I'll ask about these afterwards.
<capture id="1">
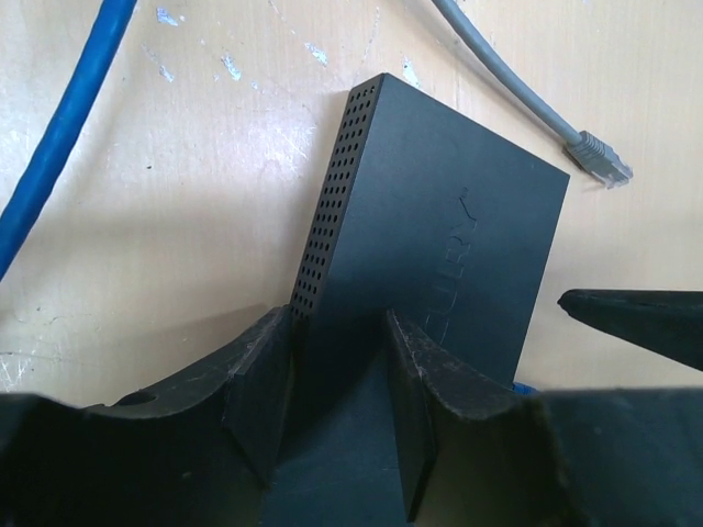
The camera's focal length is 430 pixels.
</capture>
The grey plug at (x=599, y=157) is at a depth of 212 mm.
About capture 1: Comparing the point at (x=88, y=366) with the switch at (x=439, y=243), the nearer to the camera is the point at (x=88, y=366).
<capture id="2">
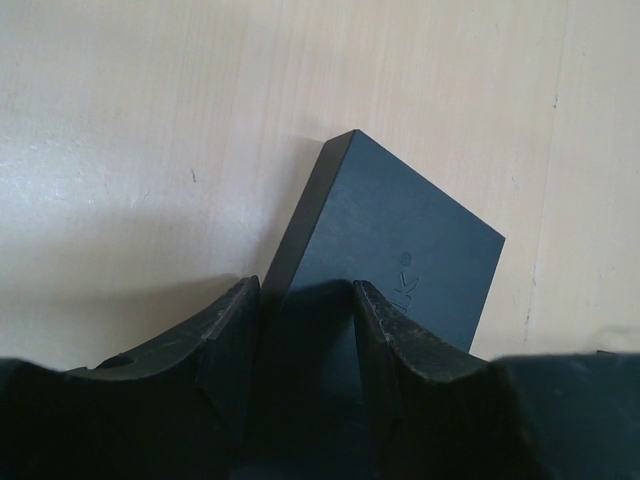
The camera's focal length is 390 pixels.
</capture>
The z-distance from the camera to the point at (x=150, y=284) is 136 mm.
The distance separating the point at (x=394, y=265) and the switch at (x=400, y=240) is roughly 10 mm.
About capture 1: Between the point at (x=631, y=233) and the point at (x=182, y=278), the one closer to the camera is the point at (x=182, y=278).
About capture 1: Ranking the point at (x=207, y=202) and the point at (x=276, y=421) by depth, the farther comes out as the point at (x=207, y=202).
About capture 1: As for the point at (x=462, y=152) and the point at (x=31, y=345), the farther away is the point at (x=462, y=152).
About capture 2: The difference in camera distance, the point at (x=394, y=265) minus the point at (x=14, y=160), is 38 mm.
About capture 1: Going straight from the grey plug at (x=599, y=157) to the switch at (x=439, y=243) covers 116 mm.
